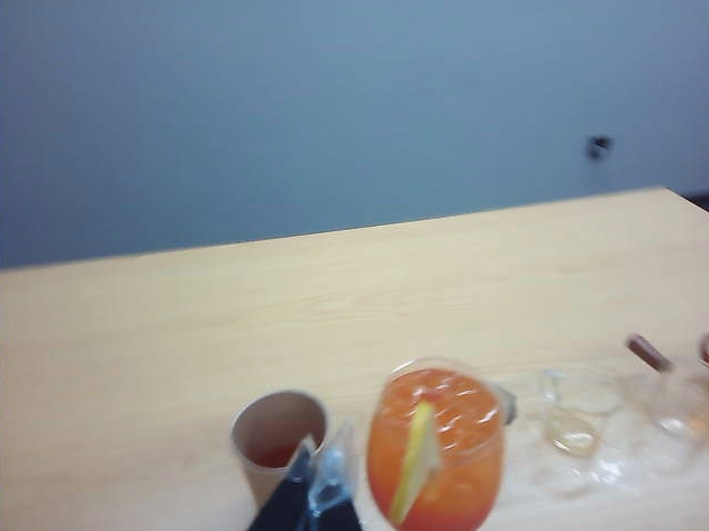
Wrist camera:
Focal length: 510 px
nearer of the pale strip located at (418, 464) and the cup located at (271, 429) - the pale strip
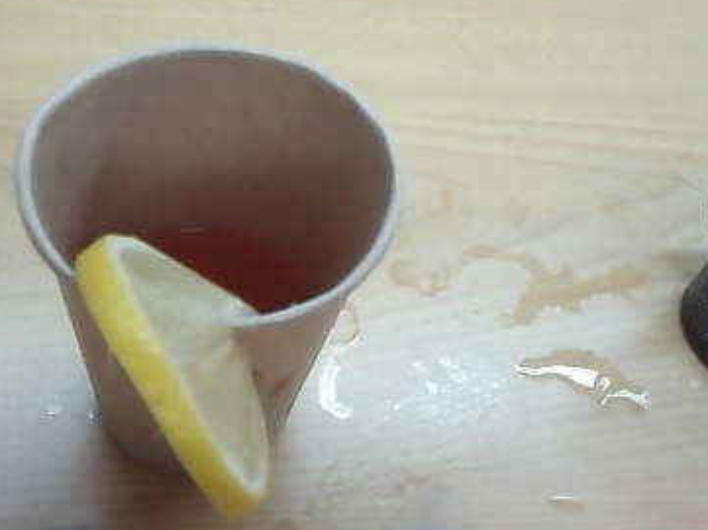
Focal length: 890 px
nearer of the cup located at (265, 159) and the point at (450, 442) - the cup located at (265, 159)
